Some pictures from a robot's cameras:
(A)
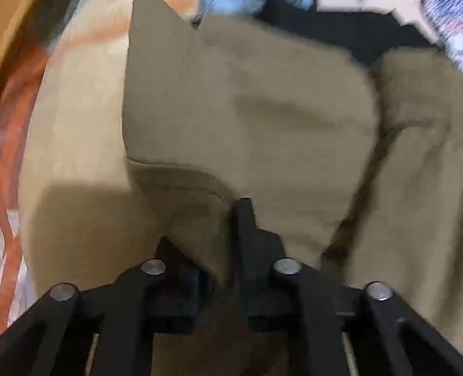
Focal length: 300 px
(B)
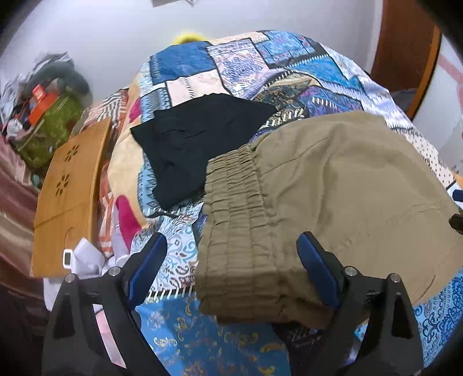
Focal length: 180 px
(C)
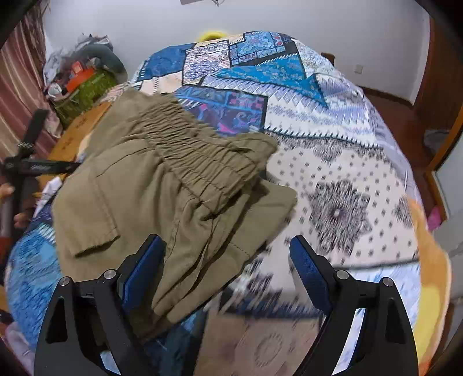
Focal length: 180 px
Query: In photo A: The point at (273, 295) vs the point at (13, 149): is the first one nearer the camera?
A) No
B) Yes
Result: B) Yes
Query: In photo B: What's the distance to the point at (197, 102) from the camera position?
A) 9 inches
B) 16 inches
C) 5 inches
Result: B) 16 inches
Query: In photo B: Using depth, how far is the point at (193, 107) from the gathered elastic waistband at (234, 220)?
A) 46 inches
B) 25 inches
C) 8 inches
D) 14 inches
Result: D) 14 inches
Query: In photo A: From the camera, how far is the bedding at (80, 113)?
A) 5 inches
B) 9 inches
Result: A) 5 inches
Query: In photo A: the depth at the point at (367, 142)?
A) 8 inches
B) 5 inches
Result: B) 5 inches
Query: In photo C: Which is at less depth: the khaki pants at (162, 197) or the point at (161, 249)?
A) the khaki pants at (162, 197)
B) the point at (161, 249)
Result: B) the point at (161, 249)
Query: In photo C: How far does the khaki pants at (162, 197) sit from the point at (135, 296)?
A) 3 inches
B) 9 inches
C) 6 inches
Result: A) 3 inches
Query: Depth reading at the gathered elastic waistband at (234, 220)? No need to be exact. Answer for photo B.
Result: 5 inches.
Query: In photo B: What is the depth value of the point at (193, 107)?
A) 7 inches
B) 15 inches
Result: B) 15 inches
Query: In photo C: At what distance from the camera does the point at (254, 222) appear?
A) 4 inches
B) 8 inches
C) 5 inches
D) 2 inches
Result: C) 5 inches
